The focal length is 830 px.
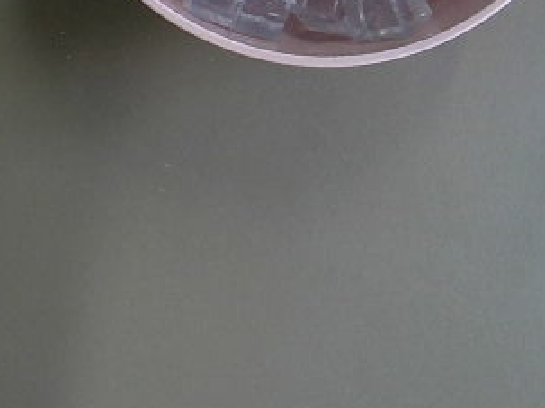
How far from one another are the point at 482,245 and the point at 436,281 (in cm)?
2.7

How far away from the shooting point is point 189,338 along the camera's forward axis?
381 millimetres

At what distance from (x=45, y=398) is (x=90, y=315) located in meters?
0.042

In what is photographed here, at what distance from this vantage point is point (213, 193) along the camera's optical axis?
37.9cm

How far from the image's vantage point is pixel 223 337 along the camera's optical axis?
383 mm

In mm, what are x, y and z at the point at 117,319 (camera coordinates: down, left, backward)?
(52, 70, -376)

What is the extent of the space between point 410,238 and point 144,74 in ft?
0.464

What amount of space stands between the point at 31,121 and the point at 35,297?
80 millimetres

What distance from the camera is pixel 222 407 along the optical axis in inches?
15.16

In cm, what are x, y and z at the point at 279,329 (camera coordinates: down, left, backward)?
(5.6, -0.3, -38.7)

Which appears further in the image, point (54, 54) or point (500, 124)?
point (500, 124)

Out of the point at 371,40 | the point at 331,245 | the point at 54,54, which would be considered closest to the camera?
the point at 371,40

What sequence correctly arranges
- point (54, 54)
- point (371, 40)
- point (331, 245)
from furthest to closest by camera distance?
point (331, 245) > point (54, 54) > point (371, 40)

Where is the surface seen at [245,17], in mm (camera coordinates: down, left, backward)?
(-74, 10, -327)

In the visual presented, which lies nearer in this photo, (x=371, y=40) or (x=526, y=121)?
(x=371, y=40)

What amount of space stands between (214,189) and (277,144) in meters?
0.035

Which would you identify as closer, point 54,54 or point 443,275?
point 54,54

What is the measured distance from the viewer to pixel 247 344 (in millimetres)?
385

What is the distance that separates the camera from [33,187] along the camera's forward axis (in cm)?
36.7

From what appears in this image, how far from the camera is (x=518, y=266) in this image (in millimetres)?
401

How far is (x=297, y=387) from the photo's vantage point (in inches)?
15.33

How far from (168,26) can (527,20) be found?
165 millimetres

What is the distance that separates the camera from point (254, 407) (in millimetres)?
387
